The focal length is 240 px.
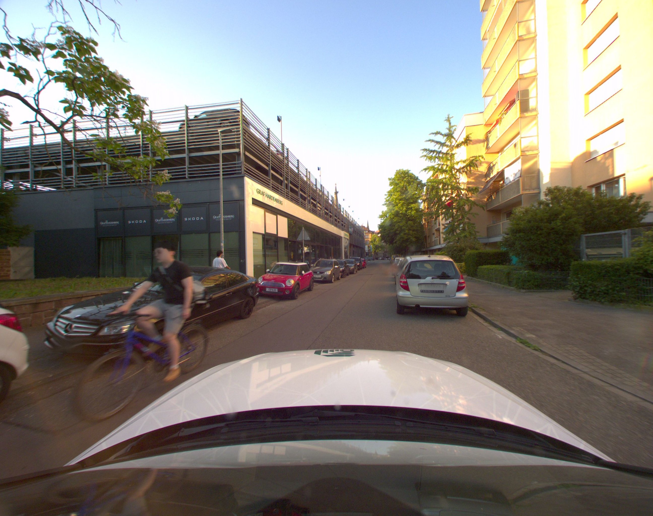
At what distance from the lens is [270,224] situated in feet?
50.9

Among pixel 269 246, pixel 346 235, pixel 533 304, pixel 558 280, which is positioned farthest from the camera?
pixel 269 246

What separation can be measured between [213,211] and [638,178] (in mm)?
21063

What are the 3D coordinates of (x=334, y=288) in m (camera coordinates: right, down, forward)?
(0.20, 1.64, 12.57)

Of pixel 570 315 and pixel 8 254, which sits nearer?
pixel 570 315

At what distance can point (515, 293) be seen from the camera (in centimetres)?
900

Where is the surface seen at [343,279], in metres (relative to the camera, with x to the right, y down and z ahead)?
(0.90, 1.71, 18.68)

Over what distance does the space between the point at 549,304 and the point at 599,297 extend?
1.16m

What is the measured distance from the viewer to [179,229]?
1324 centimetres

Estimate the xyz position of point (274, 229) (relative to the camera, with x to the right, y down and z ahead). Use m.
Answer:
(-3.71, -1.72, 15.97)

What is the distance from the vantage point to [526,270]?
906cm

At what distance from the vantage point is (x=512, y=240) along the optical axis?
1044 centimetres

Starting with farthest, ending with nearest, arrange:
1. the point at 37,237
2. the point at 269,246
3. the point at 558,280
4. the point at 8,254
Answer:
the point at 269,246 → the point at 37,237 → the point at 8,254 → the point at 558,280

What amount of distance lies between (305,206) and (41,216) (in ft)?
55.6

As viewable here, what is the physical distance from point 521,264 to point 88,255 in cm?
2228

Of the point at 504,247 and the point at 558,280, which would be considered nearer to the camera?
the point at 558,280

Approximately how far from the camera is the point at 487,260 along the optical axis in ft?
44.5

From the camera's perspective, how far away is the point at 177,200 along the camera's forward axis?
9217 millimetres

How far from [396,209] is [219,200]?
34.9 meters

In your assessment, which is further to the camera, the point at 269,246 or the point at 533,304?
the point at 269,246

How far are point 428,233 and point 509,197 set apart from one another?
29.6 m

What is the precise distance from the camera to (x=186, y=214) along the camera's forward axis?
13.1 meters

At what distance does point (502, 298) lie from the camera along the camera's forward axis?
8111 millimetres
